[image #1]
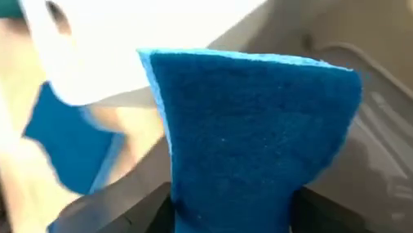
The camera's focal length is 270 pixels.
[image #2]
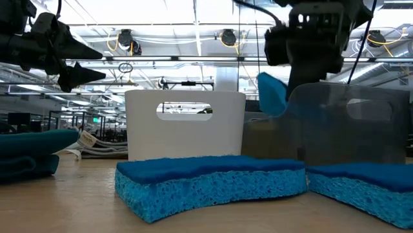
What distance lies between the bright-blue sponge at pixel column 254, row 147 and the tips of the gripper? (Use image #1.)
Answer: The bright-blue sponge at pixel column 254, row 147 lies roughly 0.033 m from the fingertips.
